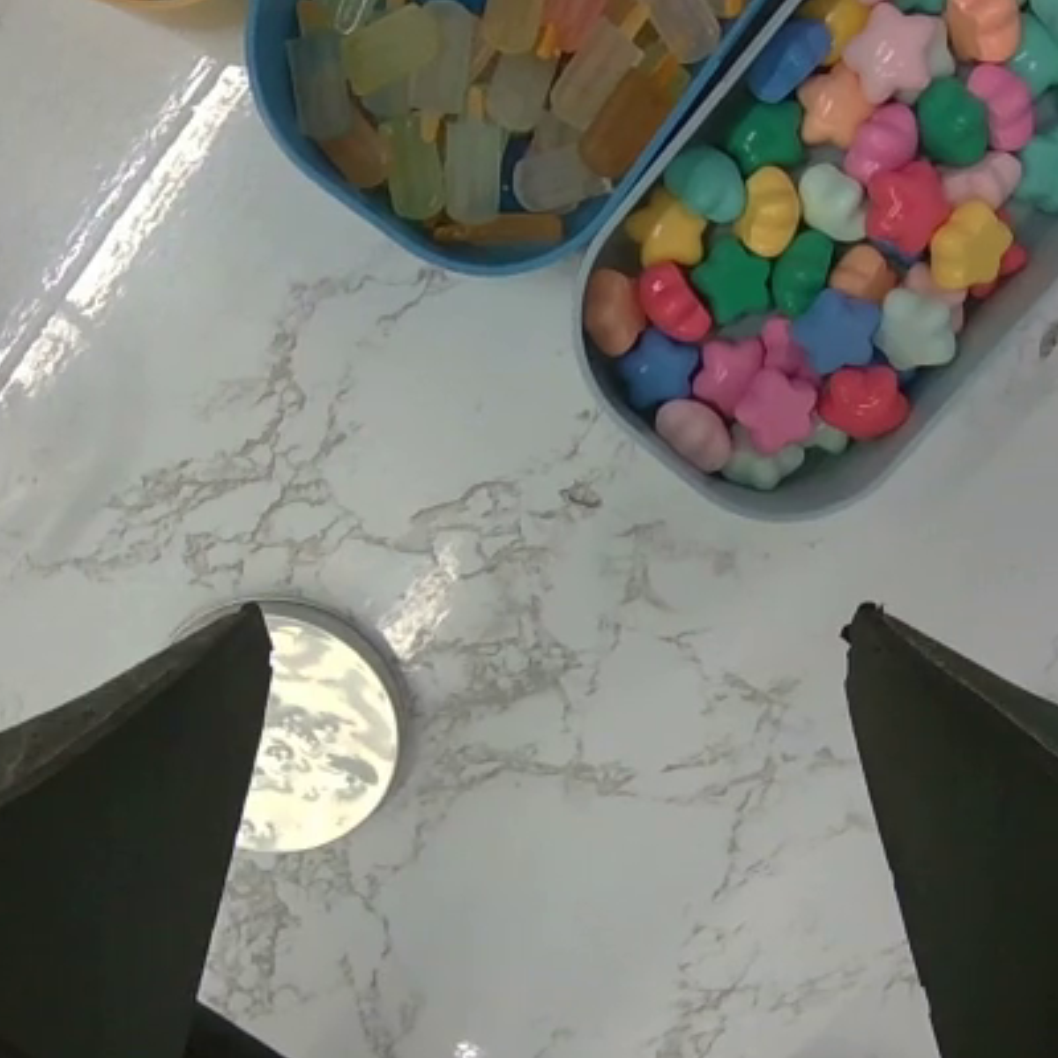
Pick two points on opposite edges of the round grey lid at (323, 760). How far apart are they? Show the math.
Physical span ~ 7.8 cm
Opposite edges: (317, 847), (335, 612)
Span in the image = sqrt((335 - 317)**2 + (847 - 612)**2) = 236 px
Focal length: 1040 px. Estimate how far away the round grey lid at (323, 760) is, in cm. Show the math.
Distance = focal length * physical span / span in the image = 1040 * 7.8 / 236 = 34.4 cm
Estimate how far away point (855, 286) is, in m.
0.284
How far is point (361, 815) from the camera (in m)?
0.334
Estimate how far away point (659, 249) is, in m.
0.286
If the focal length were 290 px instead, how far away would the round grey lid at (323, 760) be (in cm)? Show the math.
Distance = focal length * physical span / span in the image = 290 * 7.8 / 236 = 9.6 cm
